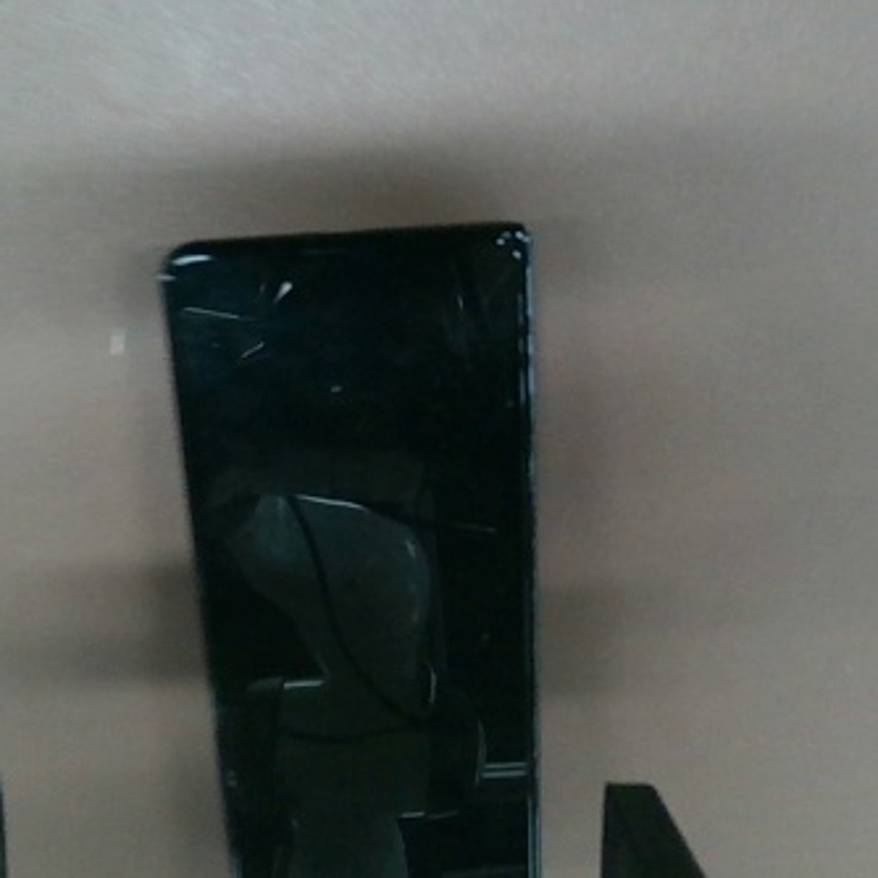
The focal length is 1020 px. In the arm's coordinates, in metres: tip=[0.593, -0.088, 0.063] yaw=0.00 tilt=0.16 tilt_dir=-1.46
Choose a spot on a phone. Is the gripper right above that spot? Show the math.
Phone: at (356, 561)
Spot straight below the gripper: (319, 678)
Gap right in the picture ≈ 0.008 m
Gap up in the picture ≈ 0.026 m
Picture right, in the arm's axes = (cos(yaw), sin(yaw)) = (cos(0.00), sin(0.00)) = (1.000, 0.000)
Picture up, in the arm's axes = (-sin(yaw), cos(yaw)) = (0.000, 1.000)
Move = gap right × picture right + gap up × picture up = 0.008 × (1.000, 0.000) + 0.026 × (0.000, 1.000) = (0.008, 0.026) m
Target = tip + move = (0.593, -0.088) + (0.008, 0.026) = (0.601, -0.062) m
Distance to move = √(0.008² + 0.026²) = 0.027 m
Lined up (within 0.02 m)? 0.027 ≥ 0.02, so no
